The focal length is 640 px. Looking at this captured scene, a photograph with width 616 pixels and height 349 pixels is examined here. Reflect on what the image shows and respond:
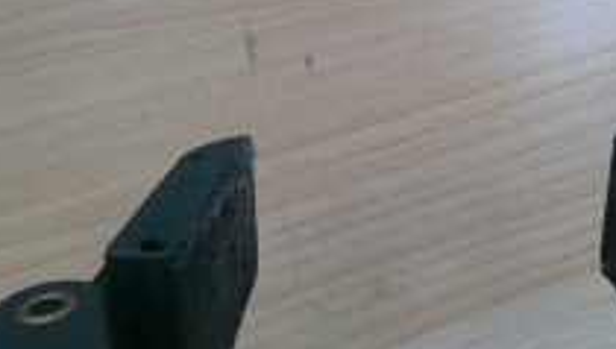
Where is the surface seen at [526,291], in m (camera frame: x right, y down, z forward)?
(0.057, 0.030, 0.163)

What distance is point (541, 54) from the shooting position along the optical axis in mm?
219

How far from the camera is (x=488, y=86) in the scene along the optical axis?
0.214 meters

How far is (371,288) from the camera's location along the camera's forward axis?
0.172 m

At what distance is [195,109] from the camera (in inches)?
9.19

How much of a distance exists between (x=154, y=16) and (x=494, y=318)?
195 mm

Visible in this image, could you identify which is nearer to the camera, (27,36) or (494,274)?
(494,274)

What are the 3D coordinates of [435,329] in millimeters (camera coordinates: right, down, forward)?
(33, 39, 161)

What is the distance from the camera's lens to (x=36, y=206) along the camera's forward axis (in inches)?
8.55

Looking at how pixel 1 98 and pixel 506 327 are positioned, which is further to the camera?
pixel 1 98

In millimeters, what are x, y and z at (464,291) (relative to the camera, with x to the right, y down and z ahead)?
(42, 31, 166)

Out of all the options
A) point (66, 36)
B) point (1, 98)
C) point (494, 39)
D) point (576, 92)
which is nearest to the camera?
point (576, 92)

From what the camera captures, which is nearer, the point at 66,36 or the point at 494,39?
the point at 494,39

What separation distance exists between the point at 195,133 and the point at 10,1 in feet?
0.483

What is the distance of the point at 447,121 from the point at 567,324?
0.078 meters

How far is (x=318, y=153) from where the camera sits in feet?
0.685

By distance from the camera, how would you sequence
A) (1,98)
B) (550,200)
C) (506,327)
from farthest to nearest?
(1,98) → (550,200) → (506,327)

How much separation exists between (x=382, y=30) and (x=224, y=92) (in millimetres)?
65

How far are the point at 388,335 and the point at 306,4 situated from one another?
6.03 inches

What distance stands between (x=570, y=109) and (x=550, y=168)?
27 mm

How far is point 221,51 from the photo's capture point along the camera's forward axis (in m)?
0.254

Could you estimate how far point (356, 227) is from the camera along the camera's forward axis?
18.7cm

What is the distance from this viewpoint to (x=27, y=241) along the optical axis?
20.8 centimetres
